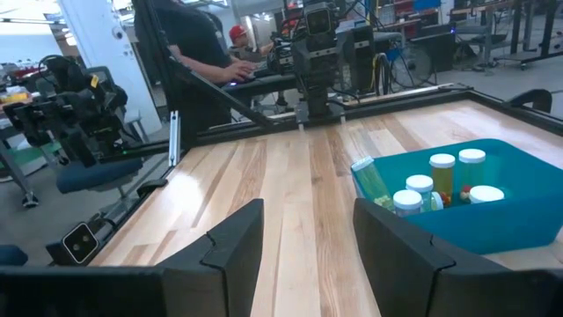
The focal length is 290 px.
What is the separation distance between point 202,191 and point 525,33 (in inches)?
202.66

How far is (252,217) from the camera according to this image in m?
0.087

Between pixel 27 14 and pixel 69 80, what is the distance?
417.9 centimetres

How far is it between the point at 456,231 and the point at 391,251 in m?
0.231

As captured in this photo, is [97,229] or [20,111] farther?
[20,111]

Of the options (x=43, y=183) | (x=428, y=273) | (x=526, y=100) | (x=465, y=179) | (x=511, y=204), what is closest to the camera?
(x=428, y=273)

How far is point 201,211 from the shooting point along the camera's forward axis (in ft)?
1.533

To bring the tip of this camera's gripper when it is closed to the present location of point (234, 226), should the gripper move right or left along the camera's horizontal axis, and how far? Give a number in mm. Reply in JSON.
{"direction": "left", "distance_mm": 24}

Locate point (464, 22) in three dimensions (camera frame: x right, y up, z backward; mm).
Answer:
(2606, 1993, -4099)

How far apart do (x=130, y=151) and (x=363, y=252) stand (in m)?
0.857

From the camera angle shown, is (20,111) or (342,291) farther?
(20,111)

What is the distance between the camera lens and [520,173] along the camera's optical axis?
32.7 centimetres

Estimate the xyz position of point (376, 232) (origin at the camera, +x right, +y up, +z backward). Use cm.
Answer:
(2.8, -2.2, -8.5)

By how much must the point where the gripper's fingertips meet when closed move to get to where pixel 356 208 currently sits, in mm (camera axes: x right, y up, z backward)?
(16, 1, 6)

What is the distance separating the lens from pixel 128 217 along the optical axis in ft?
1.633

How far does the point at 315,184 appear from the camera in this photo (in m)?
0.475

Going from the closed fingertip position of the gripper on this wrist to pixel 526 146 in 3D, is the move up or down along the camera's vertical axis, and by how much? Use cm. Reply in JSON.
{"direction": "up", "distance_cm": 4.0}

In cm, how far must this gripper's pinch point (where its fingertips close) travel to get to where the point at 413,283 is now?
4.8

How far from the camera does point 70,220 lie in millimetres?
2152

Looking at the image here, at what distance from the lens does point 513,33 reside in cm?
396.0

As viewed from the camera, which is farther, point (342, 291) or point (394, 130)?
point (394, 130)

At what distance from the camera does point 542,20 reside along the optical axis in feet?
12.399

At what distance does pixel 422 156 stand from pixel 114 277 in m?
0.379

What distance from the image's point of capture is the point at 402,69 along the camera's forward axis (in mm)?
3919

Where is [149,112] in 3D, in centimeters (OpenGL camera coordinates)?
(-192.5, 68.4, -406.5)

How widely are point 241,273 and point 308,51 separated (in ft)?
1.707

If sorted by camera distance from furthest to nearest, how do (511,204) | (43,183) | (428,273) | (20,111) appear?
(43,183)
(20,111)
(511,204)
(428,273)
